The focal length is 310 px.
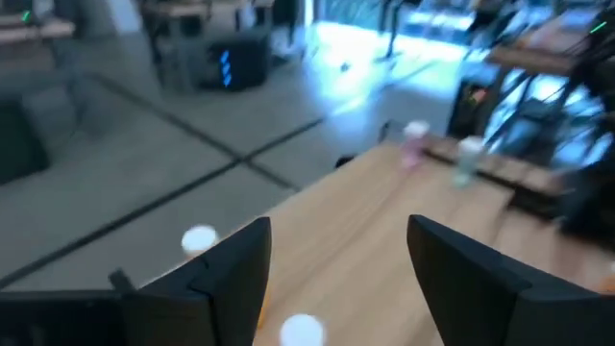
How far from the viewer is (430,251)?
0.09m

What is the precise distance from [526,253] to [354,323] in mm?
406

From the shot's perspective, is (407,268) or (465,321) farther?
(407,268)

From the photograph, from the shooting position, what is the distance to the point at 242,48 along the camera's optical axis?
3.12 m

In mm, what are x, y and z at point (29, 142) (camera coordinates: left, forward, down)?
(1901, 2081, -224)

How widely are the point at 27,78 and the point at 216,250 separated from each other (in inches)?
124.10

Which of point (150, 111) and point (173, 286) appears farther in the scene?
point (150, 111)

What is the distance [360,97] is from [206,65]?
164.3 centimetres

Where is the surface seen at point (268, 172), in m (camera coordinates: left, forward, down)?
(0.288, 2.144, -0.023)

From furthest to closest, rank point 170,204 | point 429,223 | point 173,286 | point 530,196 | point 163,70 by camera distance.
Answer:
point 163,70 > point 170,204 > point 530,196 > point 429,223 > point 173,286

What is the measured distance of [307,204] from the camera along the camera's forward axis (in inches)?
14.80

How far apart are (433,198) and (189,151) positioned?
2261mm

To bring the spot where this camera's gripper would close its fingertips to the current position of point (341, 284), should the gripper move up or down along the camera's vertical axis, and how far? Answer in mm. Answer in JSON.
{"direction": "down", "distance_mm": 81}

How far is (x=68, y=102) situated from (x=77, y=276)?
240.6cm

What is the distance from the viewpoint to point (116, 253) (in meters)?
1.55

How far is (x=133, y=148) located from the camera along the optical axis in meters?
2.39

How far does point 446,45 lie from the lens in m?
4.13

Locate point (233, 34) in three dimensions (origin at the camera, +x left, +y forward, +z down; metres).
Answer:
(0.822, 3.283, -1.503)

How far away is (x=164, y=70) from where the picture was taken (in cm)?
338.4

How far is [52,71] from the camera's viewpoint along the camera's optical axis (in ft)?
7.74

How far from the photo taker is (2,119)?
6.378 ft

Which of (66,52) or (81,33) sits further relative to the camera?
(81,33)

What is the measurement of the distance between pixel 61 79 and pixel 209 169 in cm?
137.4

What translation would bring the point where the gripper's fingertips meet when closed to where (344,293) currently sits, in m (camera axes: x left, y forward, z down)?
(-0.020, 0.168, 0.086)

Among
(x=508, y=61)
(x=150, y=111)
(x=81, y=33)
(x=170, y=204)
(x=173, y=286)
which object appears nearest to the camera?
(x=173, y=286)

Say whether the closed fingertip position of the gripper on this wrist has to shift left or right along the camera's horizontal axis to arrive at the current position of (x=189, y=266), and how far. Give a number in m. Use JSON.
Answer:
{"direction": "left", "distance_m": 0.037}

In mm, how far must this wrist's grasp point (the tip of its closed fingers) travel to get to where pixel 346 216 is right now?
253
